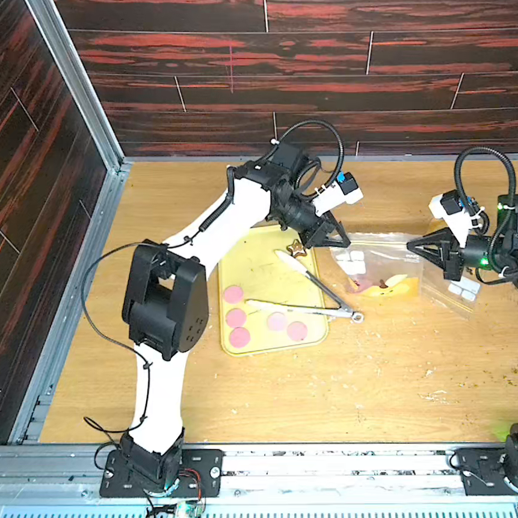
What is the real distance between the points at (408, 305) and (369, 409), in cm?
23.0
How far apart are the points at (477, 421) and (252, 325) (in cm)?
46.4
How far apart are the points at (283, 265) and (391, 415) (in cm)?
37.2
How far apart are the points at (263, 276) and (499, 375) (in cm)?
51.9
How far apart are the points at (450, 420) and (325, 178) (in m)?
0.50
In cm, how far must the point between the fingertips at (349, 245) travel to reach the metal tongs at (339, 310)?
15.5
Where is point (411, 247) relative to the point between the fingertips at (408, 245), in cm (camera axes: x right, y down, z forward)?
0.3, 0.3, -0.5
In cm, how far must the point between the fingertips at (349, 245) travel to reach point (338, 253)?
2.7
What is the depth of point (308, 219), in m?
0.78
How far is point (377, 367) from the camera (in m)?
0.87
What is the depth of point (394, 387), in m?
0.84
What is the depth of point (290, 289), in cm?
97.9
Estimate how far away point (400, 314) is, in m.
0.93
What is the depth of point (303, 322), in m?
0.92
